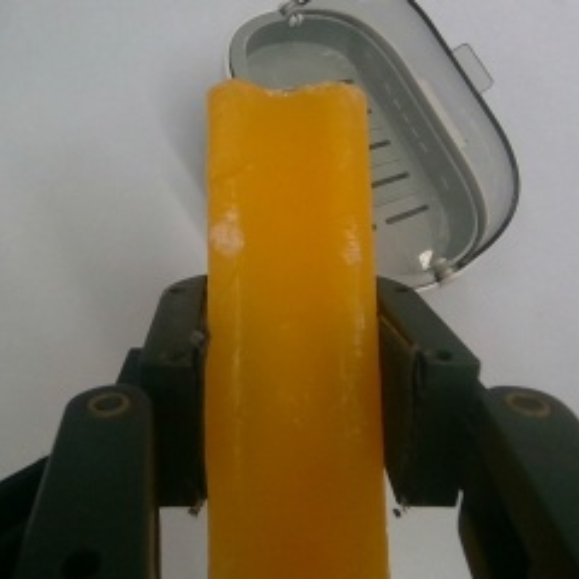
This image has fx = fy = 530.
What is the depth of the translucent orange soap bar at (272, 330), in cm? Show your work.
Physical size ≈ 2.7 cm
Edge pixels: (210, 333), (374, 326)
Size in pixels = √((374 - 210)² + (333 - 326)²) = 164 px
Depth = focal length × physical size / size in pixels = 530 × 2.7 / 164 = 8.7 cm
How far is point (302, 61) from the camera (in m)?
0.22
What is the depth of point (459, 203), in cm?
20.7
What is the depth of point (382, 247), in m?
0.20
